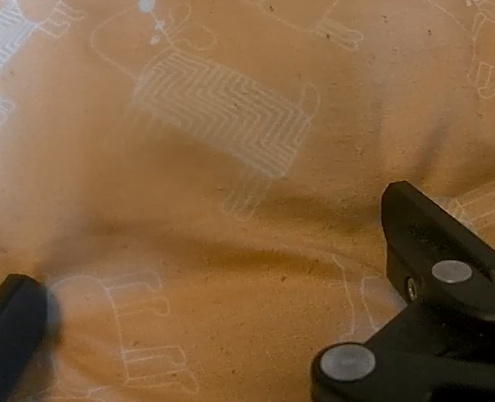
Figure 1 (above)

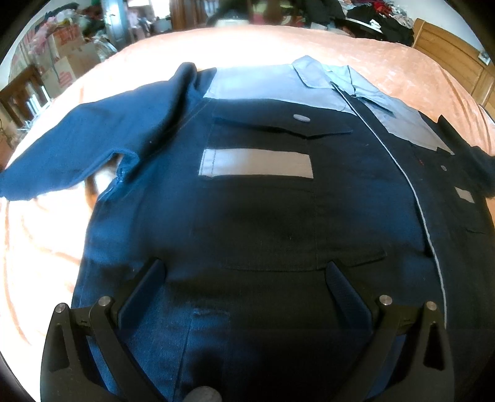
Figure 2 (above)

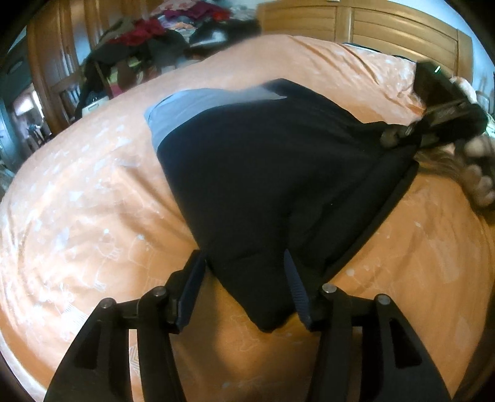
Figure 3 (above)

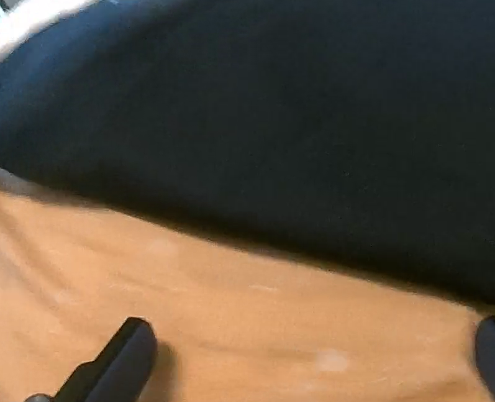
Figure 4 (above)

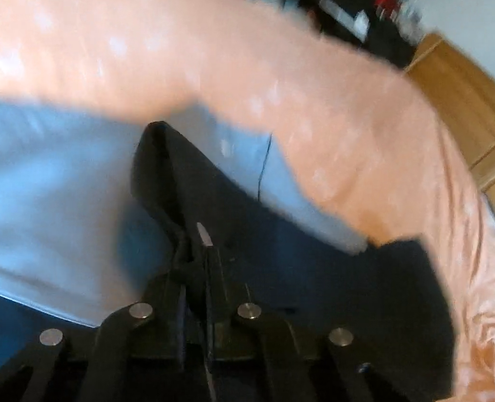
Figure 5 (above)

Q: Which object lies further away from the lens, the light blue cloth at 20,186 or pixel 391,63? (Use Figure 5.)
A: Pixel 391,63
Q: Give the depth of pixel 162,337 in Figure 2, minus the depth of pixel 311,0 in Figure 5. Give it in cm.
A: -103.7 cm
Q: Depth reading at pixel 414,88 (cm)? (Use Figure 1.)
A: 11.7 cm
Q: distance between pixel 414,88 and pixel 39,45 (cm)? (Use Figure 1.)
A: 10.2 cm
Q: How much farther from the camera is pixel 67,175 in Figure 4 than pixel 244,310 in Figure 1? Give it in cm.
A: 8.1 cm
